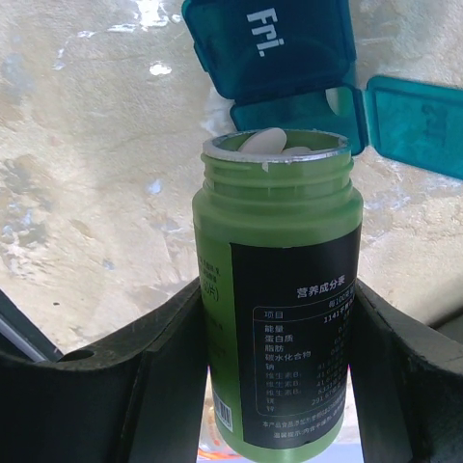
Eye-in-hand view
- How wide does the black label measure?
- 0.035 meters
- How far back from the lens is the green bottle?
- 0.093 meters
